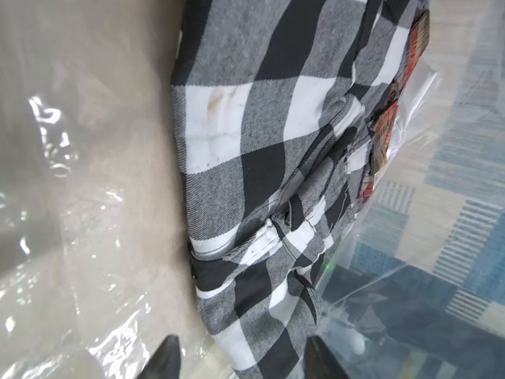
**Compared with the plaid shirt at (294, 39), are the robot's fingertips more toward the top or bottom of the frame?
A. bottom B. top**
A

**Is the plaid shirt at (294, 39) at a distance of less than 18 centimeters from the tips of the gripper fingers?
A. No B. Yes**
B

